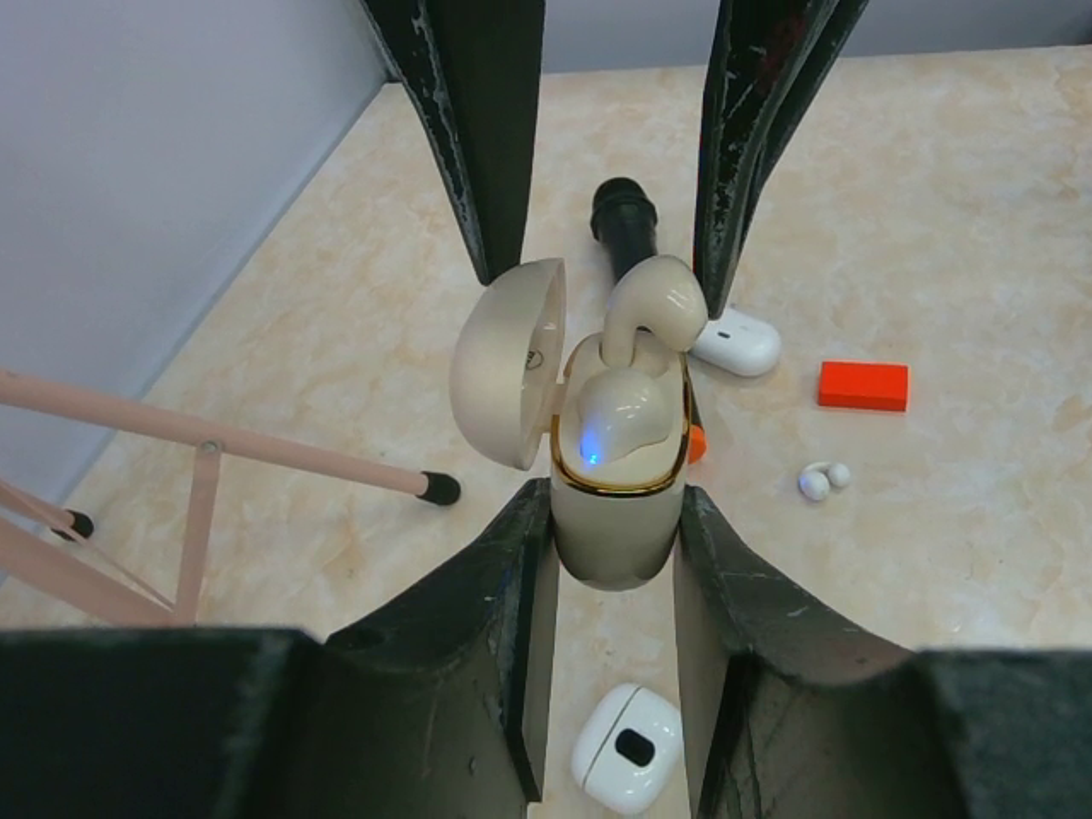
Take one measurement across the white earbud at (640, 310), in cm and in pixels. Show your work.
Actual size: about 1.8 cm
Edge pixels: (604, 320), (703, 295)
Size in the image = sqrt((703 - 604)^2 + (320 - 295)^2) = 102 px
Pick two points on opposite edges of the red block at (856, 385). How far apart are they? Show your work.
Actual size: about 4.9 cm
Edge pixels: (820, 383), (907, 388)
Size in the image = sqrt((907 - 820)^2 + (388 - 383)^2) = 87 px
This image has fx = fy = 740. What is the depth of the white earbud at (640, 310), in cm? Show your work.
Distance from the camera = focal length * actual size / size in the image = 740 * 1.8 / 102 = 13.1 cm
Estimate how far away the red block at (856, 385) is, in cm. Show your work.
Distance from the camera = focal length * actual size / size in the image = 740 * 4.9 / 87 = 41.7 cm
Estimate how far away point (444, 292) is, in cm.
59.1
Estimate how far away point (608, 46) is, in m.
0.777
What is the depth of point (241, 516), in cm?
49.7
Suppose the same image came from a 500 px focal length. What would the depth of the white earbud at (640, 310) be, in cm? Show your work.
Distance from the camera = focal length * actual size / size in the image = 500 * 1.8 / 102 = 8.8 cm
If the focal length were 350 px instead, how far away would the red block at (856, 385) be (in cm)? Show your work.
Distance from the camera = focal length * actual size / size in the image = 350 * 4.9 / 87 = 19.7 cm
